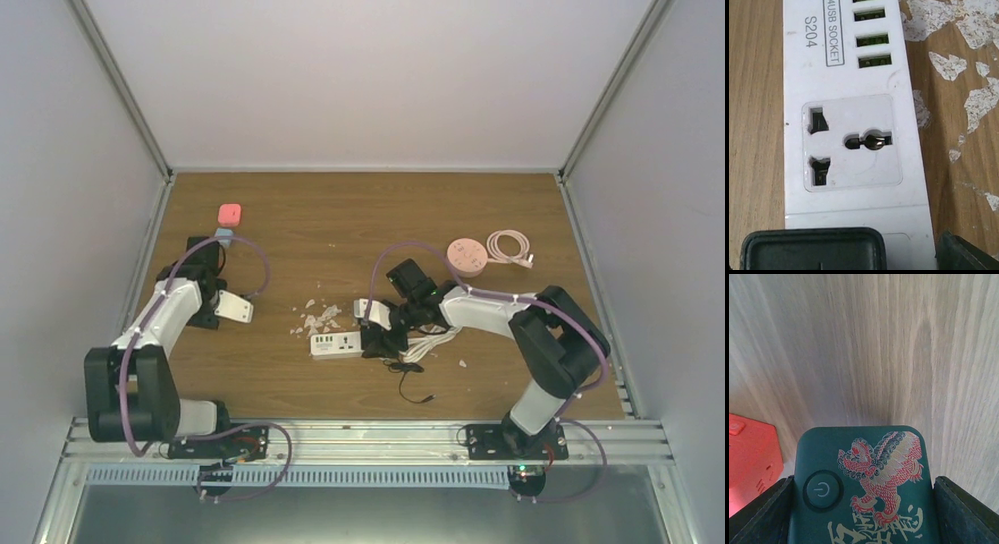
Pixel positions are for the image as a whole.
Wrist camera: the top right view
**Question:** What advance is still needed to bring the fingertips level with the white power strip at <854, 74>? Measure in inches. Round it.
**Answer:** 2

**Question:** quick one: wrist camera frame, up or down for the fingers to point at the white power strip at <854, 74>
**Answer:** up

